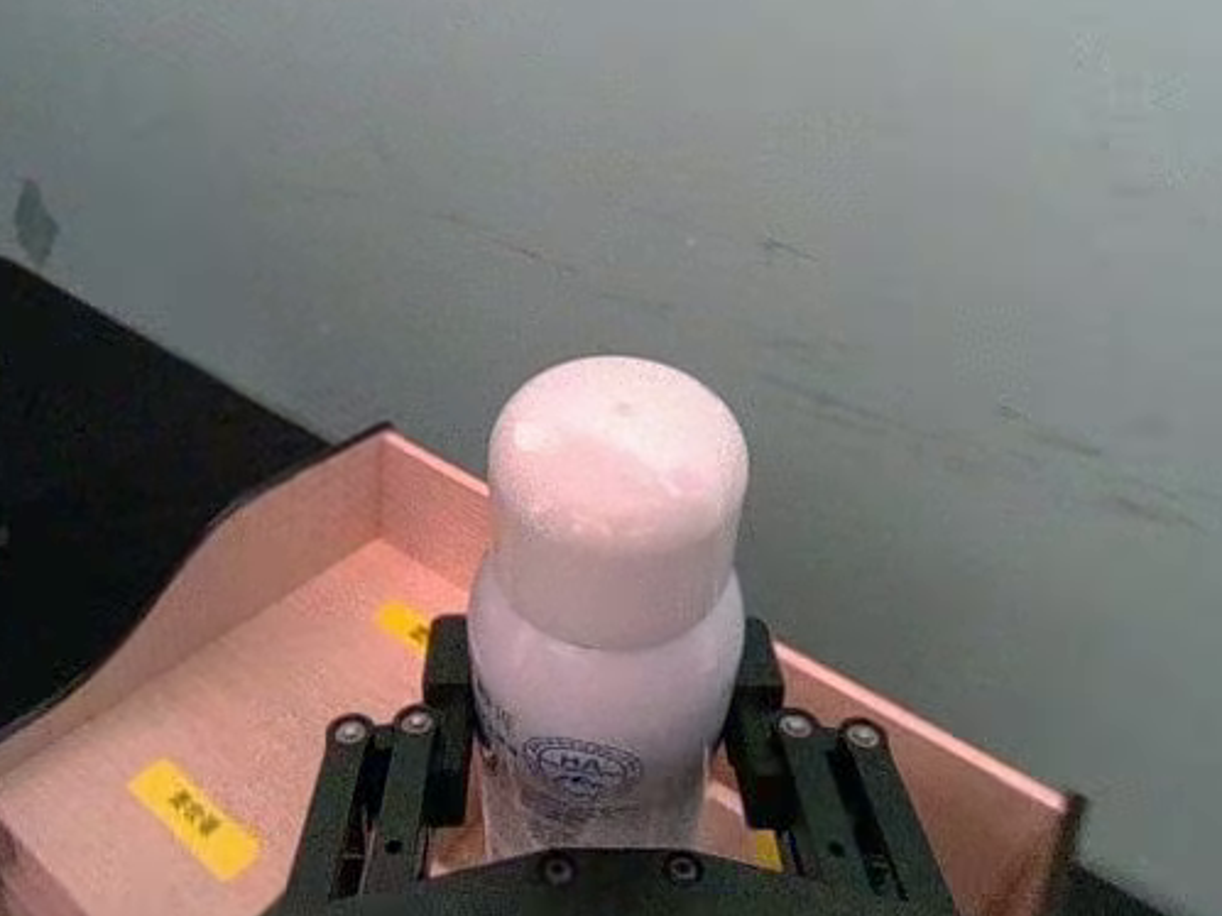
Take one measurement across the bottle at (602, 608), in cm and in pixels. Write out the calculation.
Actual size: about 3.8 cm
Opposite edges: (471, 605), (743, 613)
Apparent size = sqrt((743 - 471)^2 + (613 - 605)^2) = 272 px
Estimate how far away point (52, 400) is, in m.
0.636
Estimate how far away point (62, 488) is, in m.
0.558
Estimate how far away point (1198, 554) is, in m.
0.344
